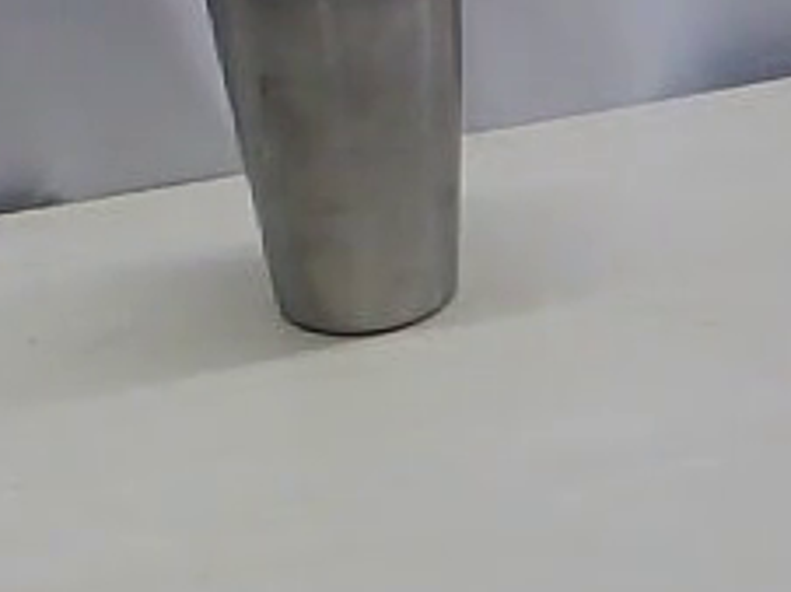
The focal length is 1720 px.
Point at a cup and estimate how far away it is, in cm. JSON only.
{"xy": [344, 71], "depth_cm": 50.5}
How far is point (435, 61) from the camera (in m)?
0.518
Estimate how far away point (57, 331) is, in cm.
58.4
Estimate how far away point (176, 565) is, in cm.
46.1
